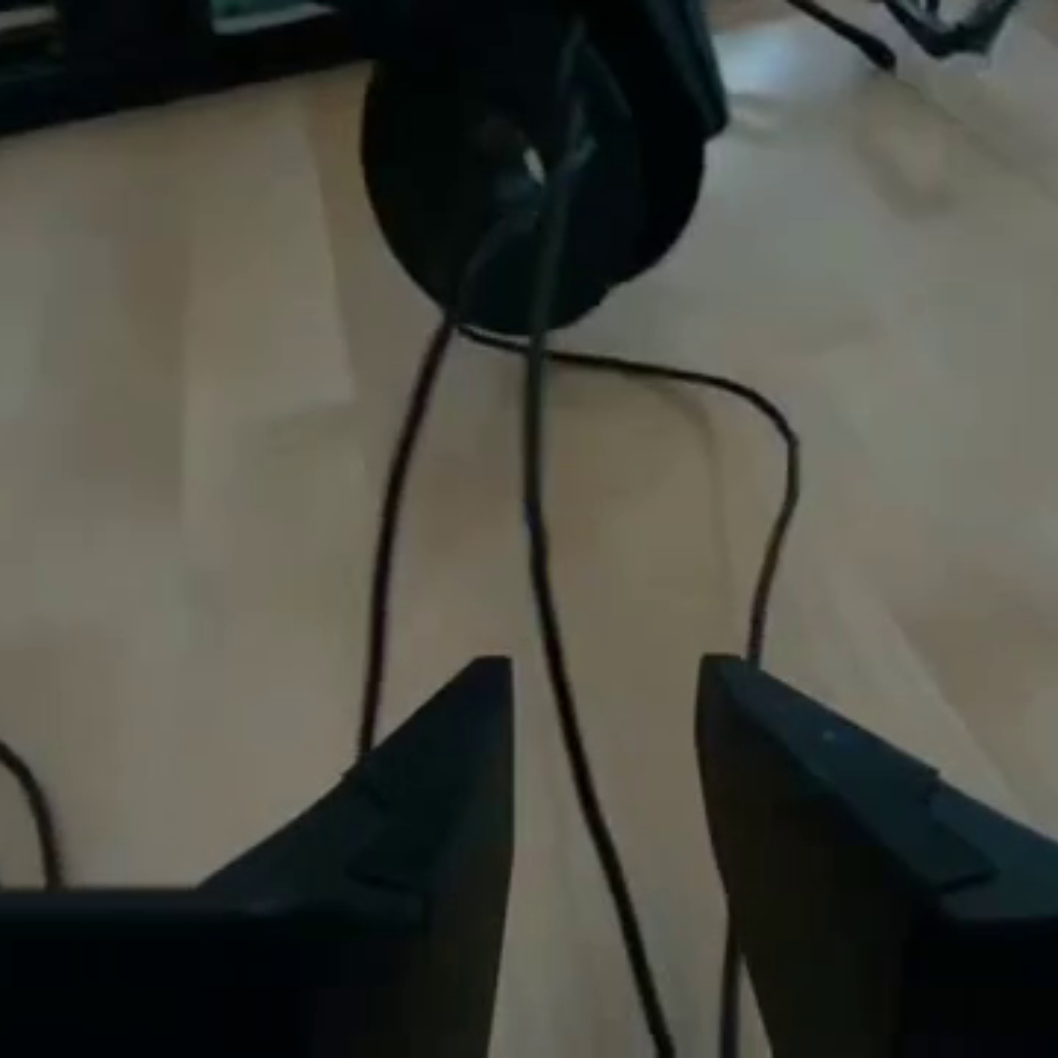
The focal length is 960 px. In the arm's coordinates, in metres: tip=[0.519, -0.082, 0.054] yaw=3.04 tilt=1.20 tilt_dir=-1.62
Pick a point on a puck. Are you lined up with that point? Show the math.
Puck: pixel (536, 166)
Spot straight below the gripper: (617, 896)
Offset right in the picture ≈ -0.004 m
Offset up in the picture ≈ 0.113 m
Picture right, in the arm's axes = (cos(yaw), sin(yaw)) = (cos(3.04), sin(3.04)) = (-0.995, 0.101)
Picture up, in the arm's axes = (-sin(yaw), cos(yaw)) = (-0.101, -0.995)
Move = offset right × picture right + offset up × picture up = -0.004 × (-0.995, 0.101) + 0.113 × (-0.101, -0.995) = (-0.007, -0.113) m
New position = tip + move = (0.519, -0.082) + (-0.007, -0.113) = (0.512, -0.195) m
Length of the move = √((-0.007)² + (-0.113)²) = 0.113 m
Lined up (within 0.02 m)? 0.113 ≥ 0.02, so no
